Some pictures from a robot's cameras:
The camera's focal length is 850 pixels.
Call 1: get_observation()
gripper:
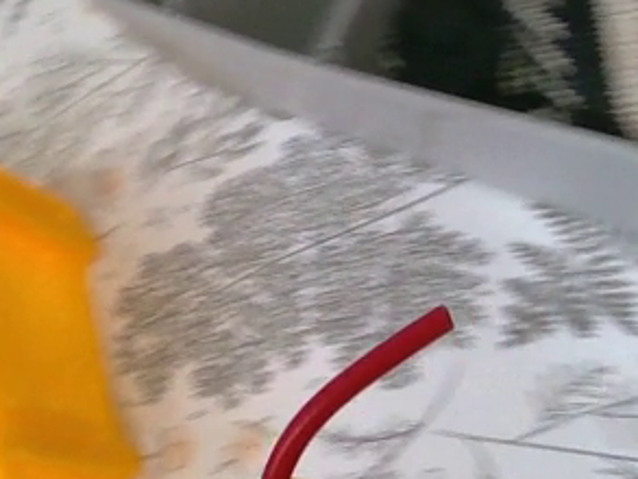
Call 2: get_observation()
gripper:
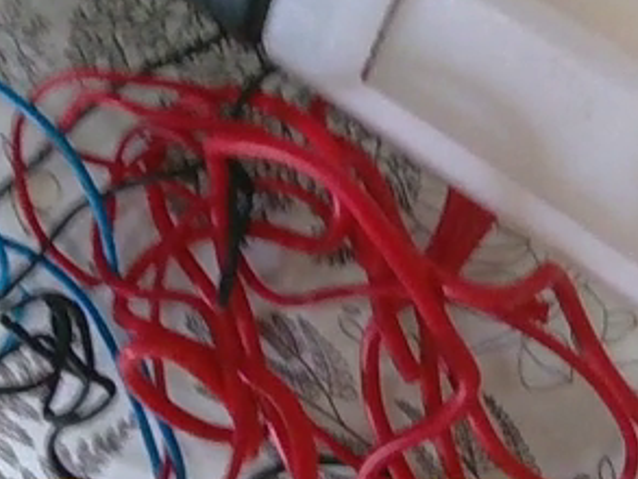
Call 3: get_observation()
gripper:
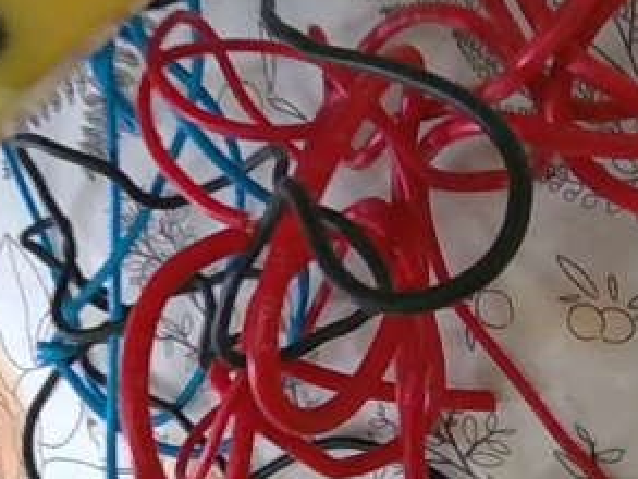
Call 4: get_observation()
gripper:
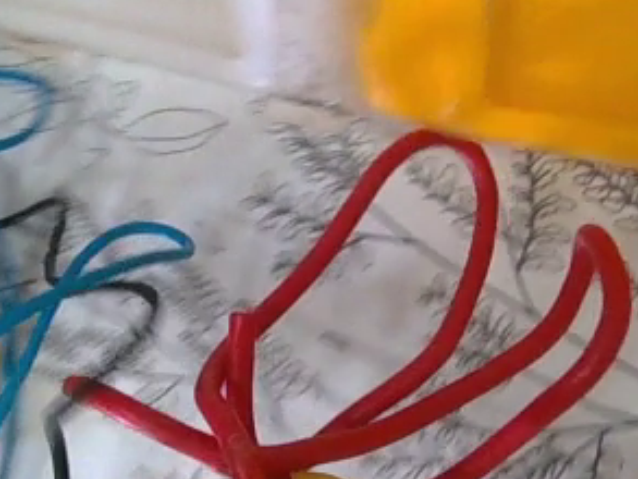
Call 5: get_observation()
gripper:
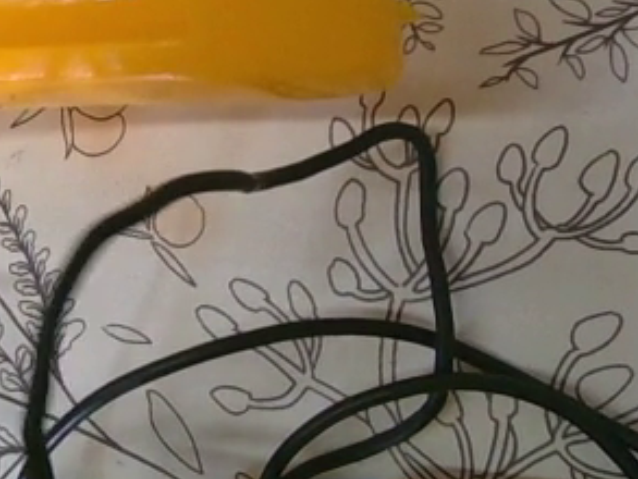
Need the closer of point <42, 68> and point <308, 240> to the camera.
Point <42, 68>.
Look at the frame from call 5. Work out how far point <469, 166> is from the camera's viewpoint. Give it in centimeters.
9.4 centimetres.
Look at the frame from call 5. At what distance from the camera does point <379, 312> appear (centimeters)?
9.7 centimetres.
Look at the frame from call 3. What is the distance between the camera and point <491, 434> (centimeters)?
12.9 centimetres.
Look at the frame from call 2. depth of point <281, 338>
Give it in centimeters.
14.5 centimetres.
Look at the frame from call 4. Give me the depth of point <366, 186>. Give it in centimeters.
13.9 centimetres.
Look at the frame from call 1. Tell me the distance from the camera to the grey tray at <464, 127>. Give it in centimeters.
21.5 centimetres.
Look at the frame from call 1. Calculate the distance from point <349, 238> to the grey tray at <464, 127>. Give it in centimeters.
8.7 centimetres.
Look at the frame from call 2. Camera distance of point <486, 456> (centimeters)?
14.0 centimetres.
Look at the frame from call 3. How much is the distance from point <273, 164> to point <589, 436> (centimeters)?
6.2 centimetres.
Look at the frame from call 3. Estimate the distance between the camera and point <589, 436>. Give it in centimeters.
12.4 centimetres.
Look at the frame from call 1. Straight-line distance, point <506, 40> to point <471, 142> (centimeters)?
3.1 centimetres.
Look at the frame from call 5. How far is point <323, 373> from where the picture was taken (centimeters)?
9.8 centimetres.
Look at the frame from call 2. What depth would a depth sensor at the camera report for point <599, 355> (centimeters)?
13.6 centimetres.
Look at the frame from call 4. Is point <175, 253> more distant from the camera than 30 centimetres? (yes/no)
No.
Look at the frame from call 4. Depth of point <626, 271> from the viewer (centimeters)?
12.5 centimetres.
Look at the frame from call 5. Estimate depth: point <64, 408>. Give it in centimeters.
10.7 centimetres.
